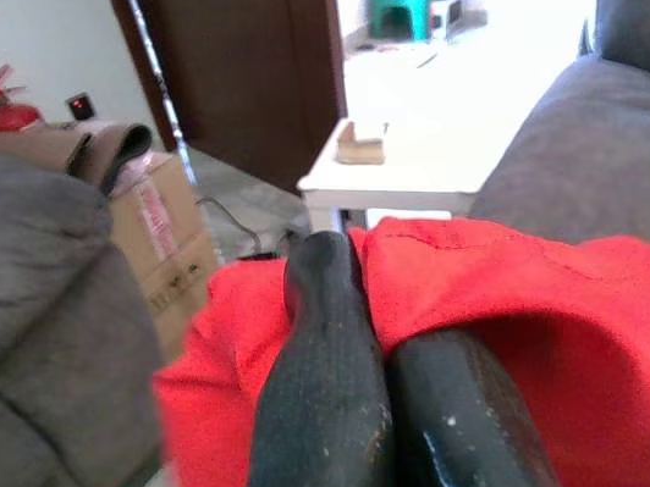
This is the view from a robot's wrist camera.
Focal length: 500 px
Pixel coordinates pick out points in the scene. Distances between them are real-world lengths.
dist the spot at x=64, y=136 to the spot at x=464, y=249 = 87.3 cm.
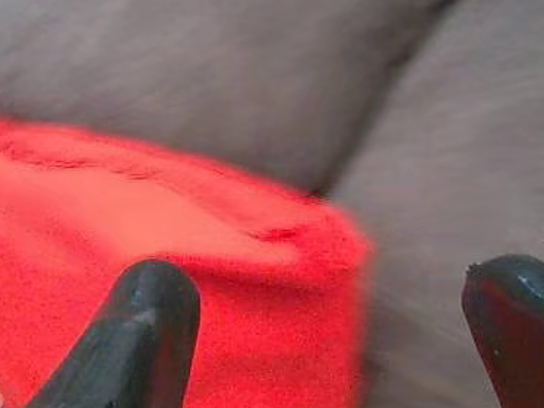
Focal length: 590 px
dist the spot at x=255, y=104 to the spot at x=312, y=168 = 5.0 cm.
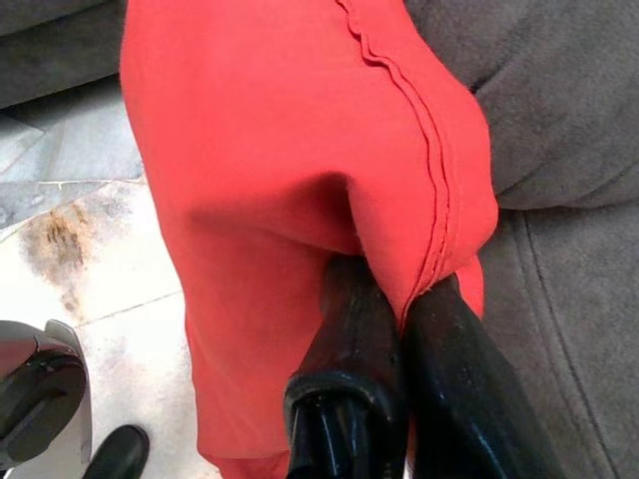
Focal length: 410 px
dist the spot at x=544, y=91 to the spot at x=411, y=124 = 8.0 cm.
